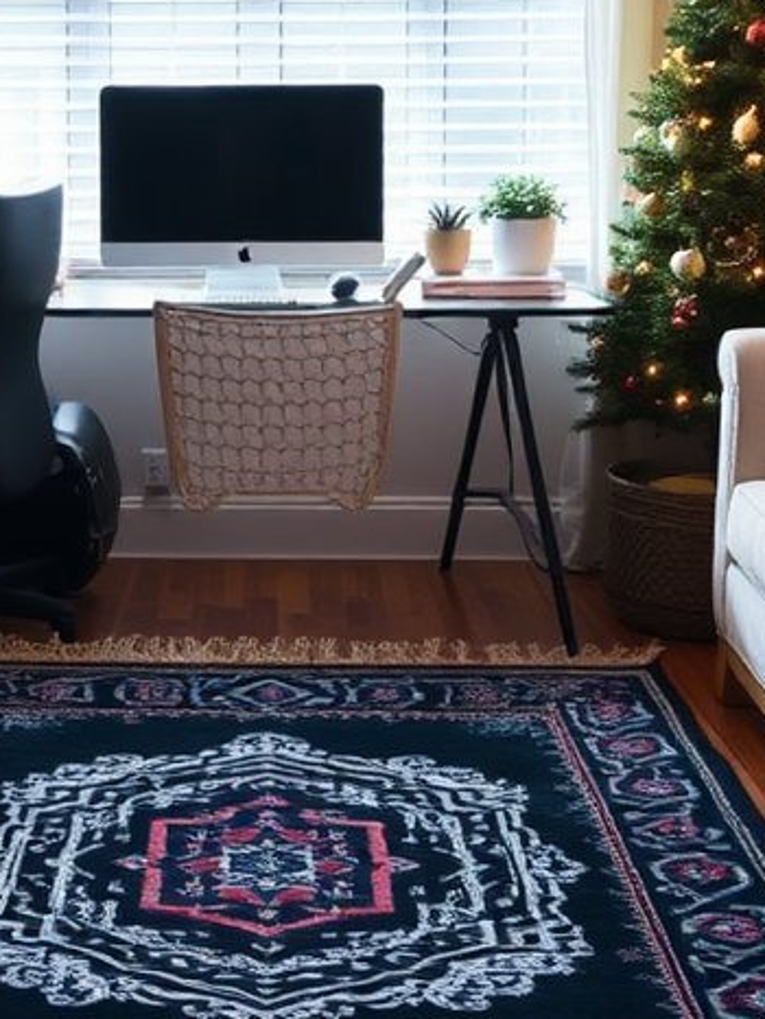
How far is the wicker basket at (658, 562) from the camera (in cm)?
465.6
